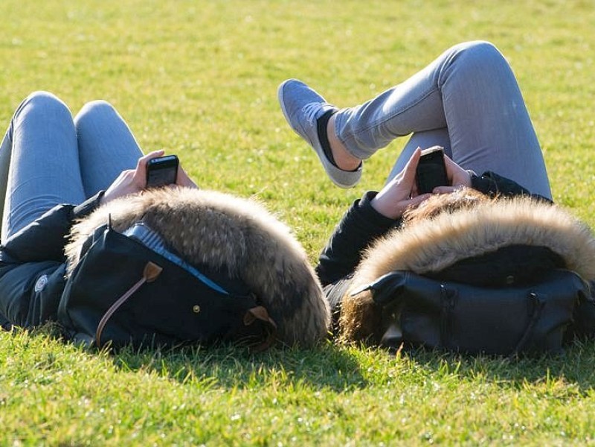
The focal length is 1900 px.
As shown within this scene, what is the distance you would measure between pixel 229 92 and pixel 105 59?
11.9 ft

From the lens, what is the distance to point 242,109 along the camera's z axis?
19263mm

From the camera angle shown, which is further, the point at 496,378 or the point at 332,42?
the point at 332,42

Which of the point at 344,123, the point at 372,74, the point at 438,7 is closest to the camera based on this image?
the point at 344,123

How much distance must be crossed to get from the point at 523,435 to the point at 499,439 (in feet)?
0.39

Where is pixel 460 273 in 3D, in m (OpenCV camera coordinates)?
(0.58, 0.18, 6.77)

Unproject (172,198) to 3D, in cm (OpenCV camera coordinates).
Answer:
(-44, -9, 667)

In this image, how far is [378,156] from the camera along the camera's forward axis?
15.6m

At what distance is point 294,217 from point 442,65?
357 centimetres

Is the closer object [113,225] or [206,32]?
[113,225]

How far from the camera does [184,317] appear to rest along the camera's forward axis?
21.8 ft

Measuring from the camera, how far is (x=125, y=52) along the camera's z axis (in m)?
24.9

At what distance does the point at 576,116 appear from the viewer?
19043 mm

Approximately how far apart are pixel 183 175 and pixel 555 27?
2363 centimetres

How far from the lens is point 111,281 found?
21.3 feet

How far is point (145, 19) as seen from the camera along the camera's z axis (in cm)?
2957

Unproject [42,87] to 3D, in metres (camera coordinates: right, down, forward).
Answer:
(-2.80, -1.49, 20.83)

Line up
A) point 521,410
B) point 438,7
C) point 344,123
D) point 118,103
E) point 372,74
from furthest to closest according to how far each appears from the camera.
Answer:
point 438,7 → point 372,74 → point 118,103 → point 344,123 → point 521,410

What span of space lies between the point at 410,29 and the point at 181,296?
23067 mm

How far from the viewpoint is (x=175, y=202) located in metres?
6.63

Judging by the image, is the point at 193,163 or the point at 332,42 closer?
the point at 193,163

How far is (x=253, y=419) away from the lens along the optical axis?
5621 millimetres

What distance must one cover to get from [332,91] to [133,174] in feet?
45.8
